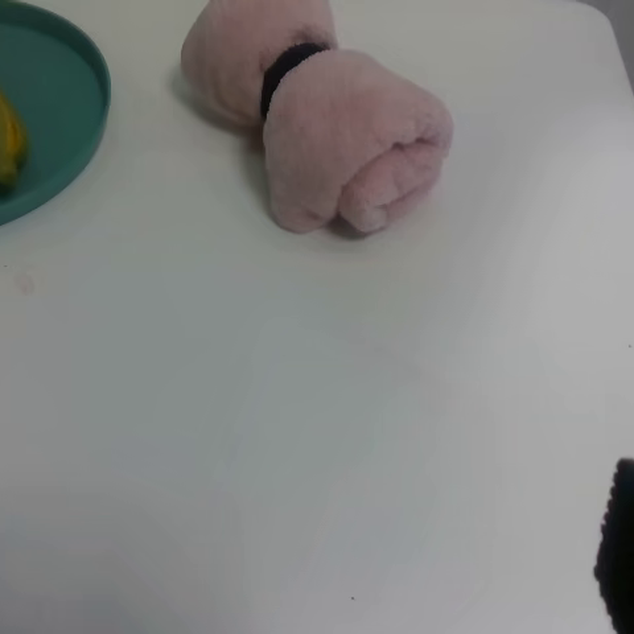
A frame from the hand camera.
<question>What left-right and up-down translation of the end effector aligns it with the pink plush roll at pixel 320,112, leaving depth alone? Round it.</question>
<answer>Jog 1 in right and 0 in up.</answer>
<question>From the tips of the fingers, how far forward along the approach axis is the pink plush roll at pixel 320,112? Round it.</question>
<answer>Around 13 in forward.</answer>
